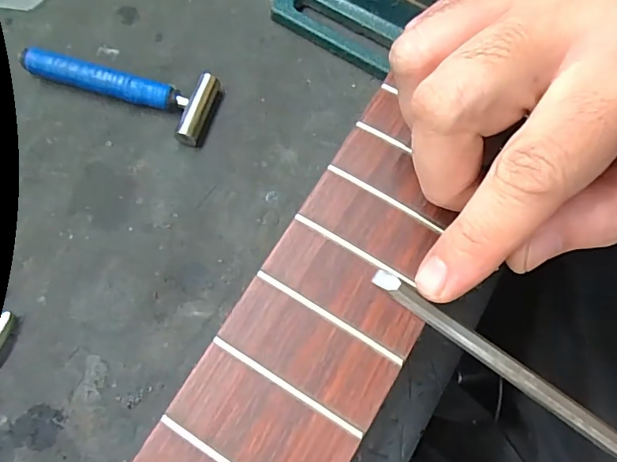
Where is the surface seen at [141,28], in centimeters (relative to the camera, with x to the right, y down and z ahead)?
(-10.2, -12.3, 28.2)

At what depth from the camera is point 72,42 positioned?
27.8 centimetres

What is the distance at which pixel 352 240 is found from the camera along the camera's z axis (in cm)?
17.0

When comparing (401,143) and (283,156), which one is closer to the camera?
(401,143)

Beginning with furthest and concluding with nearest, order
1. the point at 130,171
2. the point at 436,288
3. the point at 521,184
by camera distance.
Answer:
the point at 130,171
the point at 436,288
the point at 521,184

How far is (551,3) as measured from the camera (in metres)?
0.13

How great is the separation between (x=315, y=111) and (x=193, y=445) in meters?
0.19

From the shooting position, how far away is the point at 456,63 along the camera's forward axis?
0.13 metres

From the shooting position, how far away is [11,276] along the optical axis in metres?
0.23

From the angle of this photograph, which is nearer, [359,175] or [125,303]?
[359,175]

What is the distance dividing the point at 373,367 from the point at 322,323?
23 mm

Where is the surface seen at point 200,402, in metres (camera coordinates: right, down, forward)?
(-0.035, 0.056, 0.150)

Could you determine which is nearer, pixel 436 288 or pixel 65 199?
pixel 436 288

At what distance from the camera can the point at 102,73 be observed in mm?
255

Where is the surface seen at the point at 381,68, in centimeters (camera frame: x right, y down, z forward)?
(4.2, -9.4, 26.7)

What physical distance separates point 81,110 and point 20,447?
0.569 ft

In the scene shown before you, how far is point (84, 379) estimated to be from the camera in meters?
0.22

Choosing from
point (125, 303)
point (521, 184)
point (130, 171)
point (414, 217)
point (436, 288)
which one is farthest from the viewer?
point (130, 171)

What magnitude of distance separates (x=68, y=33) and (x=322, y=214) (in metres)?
0.22

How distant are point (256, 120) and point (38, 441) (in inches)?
7.48

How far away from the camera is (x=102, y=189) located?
0.25 meters

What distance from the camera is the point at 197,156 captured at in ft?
0.83

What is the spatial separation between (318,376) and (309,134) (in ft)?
0.49
